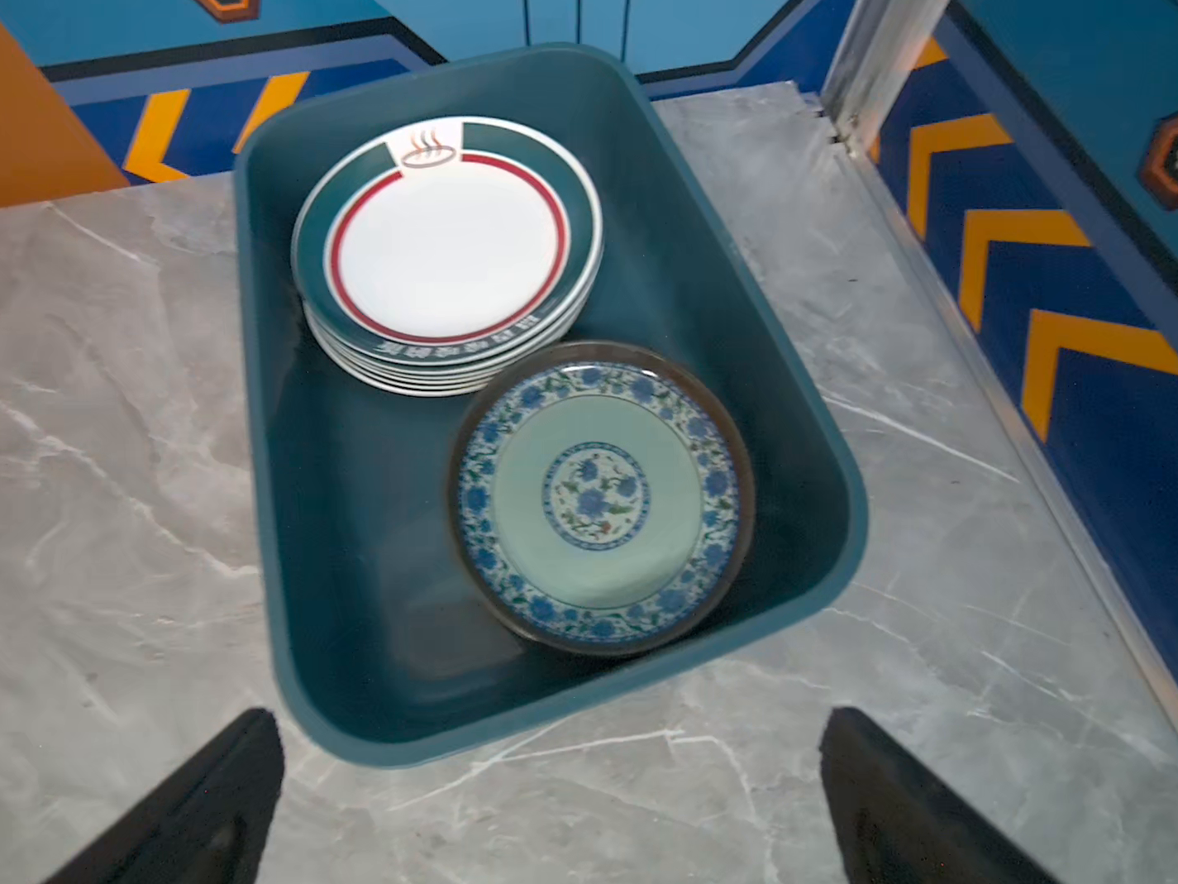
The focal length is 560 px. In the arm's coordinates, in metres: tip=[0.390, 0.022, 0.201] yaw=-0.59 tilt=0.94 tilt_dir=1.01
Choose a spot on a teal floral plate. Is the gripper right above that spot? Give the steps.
Teal floral plate: at (603, 480)
Spot straight below the gripper: (567, 733)
Error right in the picture: about 0.019 m
Error up in the picture: about 0.109 m
Picture right, in the arm's axes = (cos(yaw), sin(yaw)) = (cos(-0.59), sin(-0.59)) = (0.831, -0.556)
Picture up, in the arm's axes = (-sin(yaw), cos(yaw)) = (0.556, 0.831)
Move = error right * picture right + error up * picture up = 0.019 * (0.831, -0.556) + 0.109 * (0.556, 0.831) = (0.076, 0.080) m
Target = tip + move = (0.390, 0.022) + (0.076, 0.080) = (0.466, 0.102) m
Length of the move = sqrt(0.076^2 + 0.080^2) = 0.110 m
Lined up (within 0.02 m)? 0.110 >= 0.02, so no
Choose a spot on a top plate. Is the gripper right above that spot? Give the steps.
Top plate: at (448, 225)
Spot straight below the gripper: (567, 733)
Error right in the picture: about -0.074 m
Error up in the picture: about 0.267 m
Picture right, in the arm's axes = (cos(yaw), sin(yaw)) = (cos(-0.59), sin(-0.59)) = (0.831, -0.556)
Picture up, in the arm's axes = (-sin(yaw), cos(yaw)) = (0.556, 0.831)
Move = error right * picture right + error up * picture up = -0.074 * (0.831, -0.556) + 0.267 * (0.556, 0.831) = (0.087, 0.263) m
Target = tip + move = (0.390, 0.022) + (0.087, 0.263) = (0.477, 0.285) m
Length of the move = sqrt(0.087^2 + 0.263^2) = 0.277 m
Lined up (within 0.02 m)? 0.277 >= 0.02, so no
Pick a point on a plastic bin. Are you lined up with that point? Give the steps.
Plastic bin: at (410, 680)
Spot straight below the gripper: (567, 733)
Error right in the picture: about -0.075 m
Error up in the picture: about 0.021 m
Picture right, in the arm's axes = (cos(yaw), sin(yaw)) = (cos(-0.59), sin(-0.59)) = (0.831, -0.556)
Picture up, in the arm's axes = (-sin(yaw), cos(yaw)) = (0.556, 0.831)
Move = error right * picture right + error up * picture up = -0.075 * (0.831, -0.556) + 0.021 * (0.556, 0.831) = (-0.051, 0.059) m
Target = tip + move = (0.390, 0.022) + (-0.051, 0.059) = (0.339, 0.081) m
Length of the move = sqrt((-0.051)^2 + 0.059^2) = 0.078 m
Lined up (within 0.02 m)? 0.078 >= 0.02, so no
